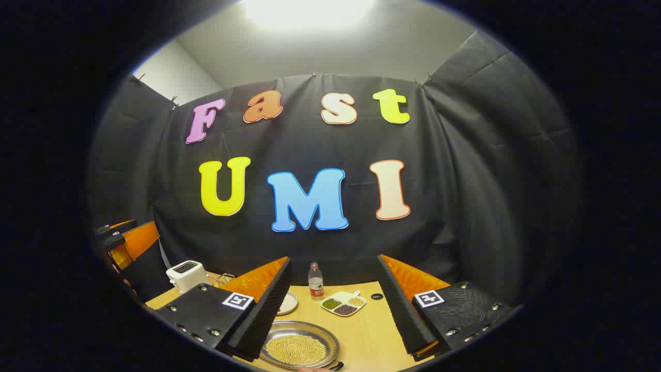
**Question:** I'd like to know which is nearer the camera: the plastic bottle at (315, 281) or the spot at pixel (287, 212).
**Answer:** the plastic bottle at (315, 281)

